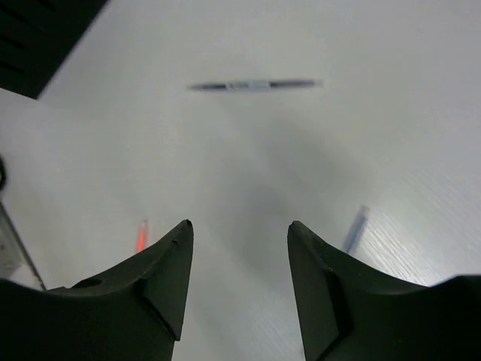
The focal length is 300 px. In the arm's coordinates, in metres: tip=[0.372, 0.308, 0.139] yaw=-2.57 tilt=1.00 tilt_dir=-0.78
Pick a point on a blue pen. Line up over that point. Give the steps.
Blue pen: at (355, 229)
Spot straight below the gripper: (291, 221)
Gap right in the picture ~ 0.059 m
Gap up in the picture ~ -0.008 m
Picture right, in the arm's axes = (cos(yaw), sin(yaw)) = (cos(-2.57), sin(-2.57)) = (-0.841, -0.541)
Picture up, in the arm's axes = (-sin(yaw), cos(yaw)) = (0.541, -0.841)
Move = gap right * picture right + gap up * picture up = 0.059 * (-0.841, -0.541) + (-0.008) * (0.541, -0.841) = (-0.054, -0.025) m
New position = tip + move = (0.372, 0.308) + (-0.054, -0.025) = (0.318, 0.283) m
Length of the move = sqrt((-0.054)**2 + (-0.025)**2) = 0.060 m
Already lined up (within 0.02 m)? 0.060 >= 0.02, so no
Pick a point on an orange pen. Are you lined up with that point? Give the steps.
Orange pen: at (141, 237)
Spot straight below the gripper: (291, 221)
Gap right in the picture ~ -0.178 m
Gap up in the picture ~ -0.020 m
Picture right, in the arm's axes = (cos(yaw), sin(yaw)) = (cos(-2.57), sin(-2.57)) = (-0.841, -0.541)
Picture up, in the arm's axes = (-sin(yaw), cos(yaw)) = (0.541, -0.841)
Move = gap right * picture right + gap up * picture up = -0.178 * (-0.841, -0.541) + (-0.020) * (0.541, -0.841) = (0.139, 0.113) m
New position = tip + move = (0.372, 0.308) + (0.139, 0.113) = (0.511, 0.421) m
Length of the move = sqrt(0.139**2 + 0.113**2) = 0.179 m
Lined up (within 0.02 m)? 0.179 >= 0.02, so no
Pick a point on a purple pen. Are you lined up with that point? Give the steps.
Purple pen: at (255, 84)
Spot straight below the gripper: (291, 221)
Gap right in the picture ~ -0.035 m
Gap up in the picture ~ 0.145 m
Picture right, in the arm's axes = (cos(yaw), sin(yaw)) = (cos(-2.57), sin(-2.57)) = (-0.841, -0.541)
Picture up, in the arm's axes = (-sin(yaw), cos(yaw)) = (0.541, -0.841)
Move = gap right * picture right + gap up * picture up = -0.035 * (-0.841, -0.541) + 0.145 * (0.541, -0.841) = (0.108, -0.103) m
New position = tip + move = (0.372, 0.308) + (0.108, -0.103) = (0.480, 0.205) m
Length of the move = sqrt(0.108**2 + (-0.103)**2) = 0.149 m
Lined up (within 0.02 m)? 0.149 >= 0.02, so no
